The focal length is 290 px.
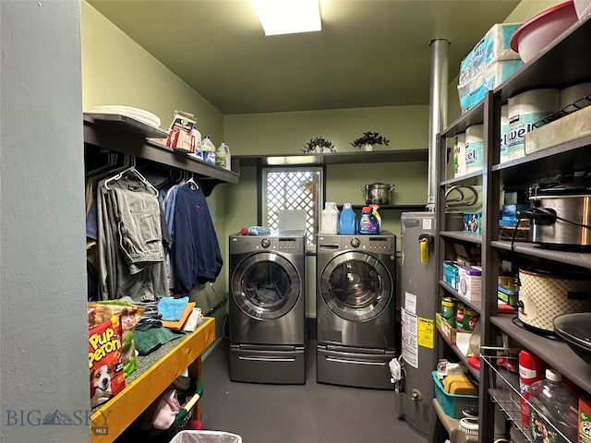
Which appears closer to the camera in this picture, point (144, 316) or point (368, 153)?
point (144, 316)

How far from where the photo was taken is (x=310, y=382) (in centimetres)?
241

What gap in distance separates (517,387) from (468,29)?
6.40 ft

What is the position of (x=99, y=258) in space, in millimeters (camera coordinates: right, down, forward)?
(-879, 167, 1295)

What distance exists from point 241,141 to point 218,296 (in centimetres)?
172

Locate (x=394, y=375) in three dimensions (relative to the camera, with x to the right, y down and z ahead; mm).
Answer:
(685, 1062, 1997)

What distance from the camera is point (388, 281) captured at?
7.36 feet

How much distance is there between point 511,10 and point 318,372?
2723mm

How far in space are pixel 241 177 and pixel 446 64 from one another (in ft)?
7.26

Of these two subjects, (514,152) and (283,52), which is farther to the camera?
(283,52)

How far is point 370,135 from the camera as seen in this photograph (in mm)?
2871

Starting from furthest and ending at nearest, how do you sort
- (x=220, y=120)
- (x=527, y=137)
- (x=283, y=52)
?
(x=220, y=120), (x=283, y=52), (x=527, y=137)

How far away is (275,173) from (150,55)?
1.61 m

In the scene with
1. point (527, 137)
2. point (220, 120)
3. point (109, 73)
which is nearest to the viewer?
point (527, 137)

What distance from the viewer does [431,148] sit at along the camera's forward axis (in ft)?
6.75

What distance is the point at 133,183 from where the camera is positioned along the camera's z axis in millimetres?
1562

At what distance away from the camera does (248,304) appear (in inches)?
95.0

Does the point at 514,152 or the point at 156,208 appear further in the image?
the point at 156,208

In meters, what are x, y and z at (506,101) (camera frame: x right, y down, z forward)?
(0.81, -0.46, 1.12)

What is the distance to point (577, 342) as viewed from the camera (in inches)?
25.6

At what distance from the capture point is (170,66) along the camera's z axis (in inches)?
86.6

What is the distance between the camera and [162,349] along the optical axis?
1.25 metres

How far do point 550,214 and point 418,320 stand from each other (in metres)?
1.22
